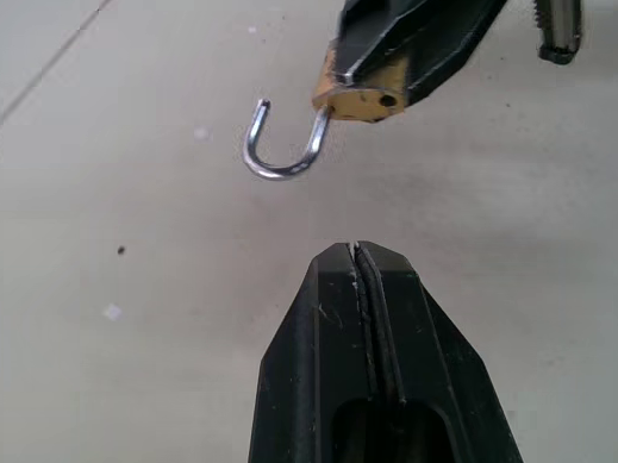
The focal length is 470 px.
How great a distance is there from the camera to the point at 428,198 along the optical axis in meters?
0.187

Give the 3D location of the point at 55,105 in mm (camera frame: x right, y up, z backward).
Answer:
(-122, 61, -223)

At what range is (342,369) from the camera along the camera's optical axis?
0.204 feet

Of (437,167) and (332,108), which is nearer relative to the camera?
(332,108)

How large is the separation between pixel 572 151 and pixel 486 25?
12.2 centimetres

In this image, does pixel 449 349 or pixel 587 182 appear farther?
pixel 587 182

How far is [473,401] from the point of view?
0.061 metres

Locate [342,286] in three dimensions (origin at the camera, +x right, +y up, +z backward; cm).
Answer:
(0.5, -0.9, -7.5)

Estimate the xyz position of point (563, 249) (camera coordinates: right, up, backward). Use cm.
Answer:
(9.5, -0.7, -17.3)

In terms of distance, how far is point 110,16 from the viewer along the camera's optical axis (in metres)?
0.268

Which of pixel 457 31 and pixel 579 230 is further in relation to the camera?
pixel 579 230

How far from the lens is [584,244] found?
17.5 centimetres

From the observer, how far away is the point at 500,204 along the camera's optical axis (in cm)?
18.6

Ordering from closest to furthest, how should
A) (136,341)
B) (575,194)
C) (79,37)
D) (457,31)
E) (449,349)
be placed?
(449,349)
(457,31)
(136,341)
(575,194)
(79,37)

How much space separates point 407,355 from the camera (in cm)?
6.4

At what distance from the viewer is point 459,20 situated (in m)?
0.105

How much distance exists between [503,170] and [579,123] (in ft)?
0.173

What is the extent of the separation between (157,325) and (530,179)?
157 millimetres

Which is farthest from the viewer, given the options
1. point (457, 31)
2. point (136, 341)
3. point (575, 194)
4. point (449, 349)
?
point (575, 194)

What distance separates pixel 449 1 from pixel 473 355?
7.8cm

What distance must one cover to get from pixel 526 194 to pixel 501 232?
0.96 inches

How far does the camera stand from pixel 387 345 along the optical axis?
0.215ft

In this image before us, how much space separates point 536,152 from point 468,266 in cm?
7.2
